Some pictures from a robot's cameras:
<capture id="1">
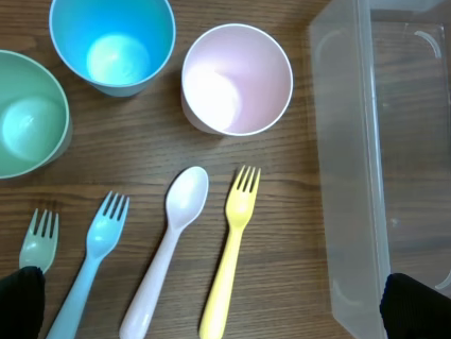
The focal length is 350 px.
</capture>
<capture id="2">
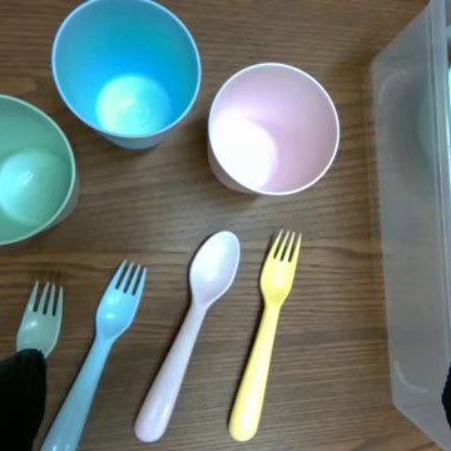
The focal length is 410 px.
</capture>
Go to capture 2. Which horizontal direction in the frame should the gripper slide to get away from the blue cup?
right
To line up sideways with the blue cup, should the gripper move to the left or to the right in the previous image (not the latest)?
left
